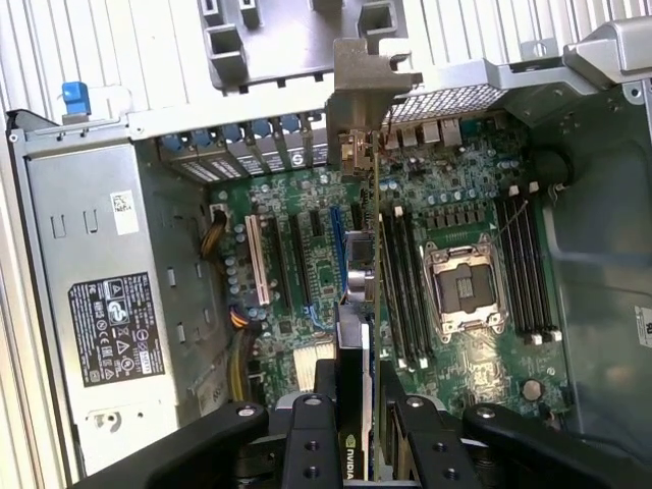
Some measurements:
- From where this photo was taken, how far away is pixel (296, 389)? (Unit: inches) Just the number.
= 15.6
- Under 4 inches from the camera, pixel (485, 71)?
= No.
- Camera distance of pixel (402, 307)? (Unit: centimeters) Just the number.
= 39.5
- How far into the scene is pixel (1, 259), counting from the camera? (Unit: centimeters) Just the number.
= 40.2
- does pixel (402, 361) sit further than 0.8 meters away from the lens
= No.
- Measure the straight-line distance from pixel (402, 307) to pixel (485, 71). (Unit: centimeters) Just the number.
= 22.4
